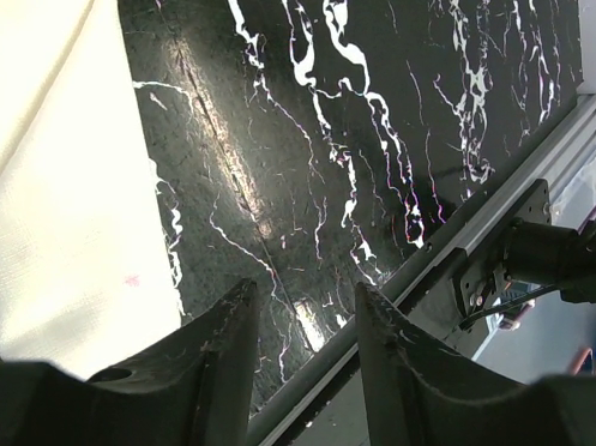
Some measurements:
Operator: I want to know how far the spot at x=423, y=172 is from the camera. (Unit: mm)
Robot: Looks like 389 millimeters.
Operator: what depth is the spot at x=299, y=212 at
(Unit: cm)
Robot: It's 30.7 centimeters away.
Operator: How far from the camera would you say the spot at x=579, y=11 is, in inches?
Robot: It's roughly 23.2 inches from the lens.
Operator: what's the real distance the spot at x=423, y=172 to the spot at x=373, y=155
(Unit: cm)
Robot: Around 6.6 centimeters, point to point.
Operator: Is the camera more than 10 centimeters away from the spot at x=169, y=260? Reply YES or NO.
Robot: YES
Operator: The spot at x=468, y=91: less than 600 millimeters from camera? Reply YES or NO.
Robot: YES
